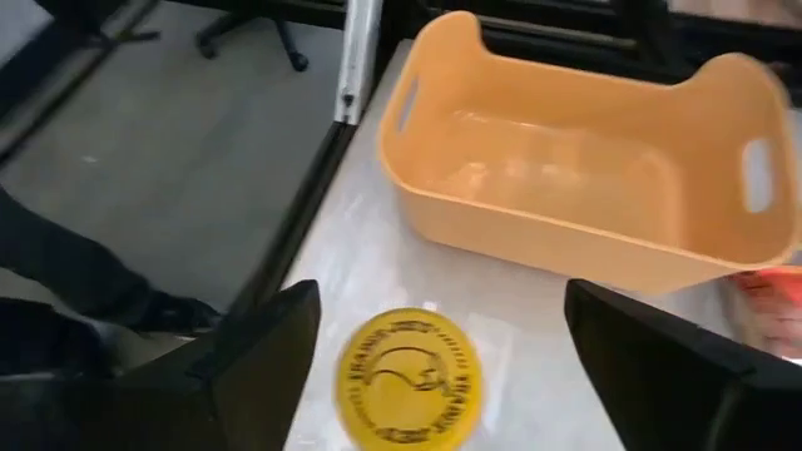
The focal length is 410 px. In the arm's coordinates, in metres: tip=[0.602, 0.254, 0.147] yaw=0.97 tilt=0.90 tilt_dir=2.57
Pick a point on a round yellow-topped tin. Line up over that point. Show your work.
Round yellow-topped tin: at (407, 377)
Going straight down, the gripper lands at: (443, 331)
Offset right in the picture ≈ -0.011 m
Offset up in the picture ≈ -0.015 m
Picture right, in the arm's axes = (cos(yaw), sin(yaw)) = (cos(0.97), sin(0.97)) = (0.565, 0.825)
Picture up, in the arm's axes = (-sin(yaw), cos(yaw)) = (-0.825, 0.565)
Move = offset right * picture right + offset up * picture up = -0.011 * (0.565, 0.825) + (-0.015) * (-0.825, 0.565) = (0.006, -0.018) m
Target = tip + move = (0.602, 0.254) + (0.006, -0.018) = (0.608, 0.236) m
Length of the move = sqrt(0.006^2 + (-0.018)^2) = 0.019 m
Lined up before the move (within 0.02 m)? 0.019 < 0.02, so yes
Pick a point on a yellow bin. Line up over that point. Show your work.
Yellow bin: at (577, 163)
Going straight down, the gripper lands at: (443, 331)
Offset right in the picture ≈ 0.107 m
Offset up in the picture ≈ 0.151 m
Picture right, in the arm's axes = (cos(yaw), sin(yaw)) = (cos(0.97), sin(0.97)) = (0.565, 0.825)
Picture up, in the arm's axes = (-sin(yaw), cos(yaw)) = (-0.825, 0.565)
Move = offset right * picture right + offset up * picture up = 0.107 * (0.565, 0.825) + 0.151 * (-0.825, 0.565) = (-0.064, 0.174) m
Target = tip + move = (0.602, 0.254) + (-0.064, 0.174) = (0.538, 0.428) m
Length of the move = sqrt((-0.064)^2 + 0.174^2) = 0.185 m
Lined up before the move (within 0.02 m)? 0.185 >= 0.02, so no
